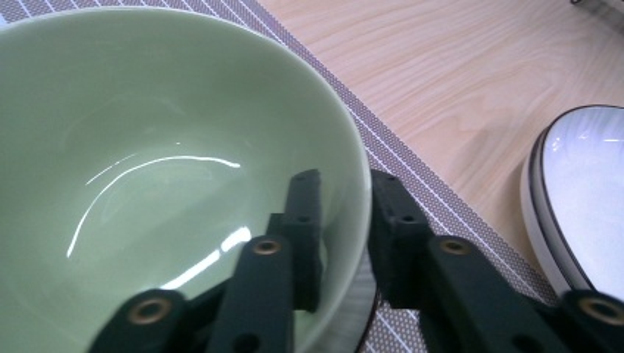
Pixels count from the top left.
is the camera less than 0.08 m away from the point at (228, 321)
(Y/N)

Y.

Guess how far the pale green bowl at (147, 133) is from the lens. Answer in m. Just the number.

0.160

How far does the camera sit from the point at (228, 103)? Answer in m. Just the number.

0.158

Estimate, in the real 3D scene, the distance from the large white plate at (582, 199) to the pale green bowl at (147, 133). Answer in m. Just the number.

0.253

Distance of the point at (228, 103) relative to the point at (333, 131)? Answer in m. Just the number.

0.071

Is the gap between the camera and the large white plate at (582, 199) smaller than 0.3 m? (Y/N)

Y.

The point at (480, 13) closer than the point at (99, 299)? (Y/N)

N.

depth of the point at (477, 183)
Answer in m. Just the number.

0.202

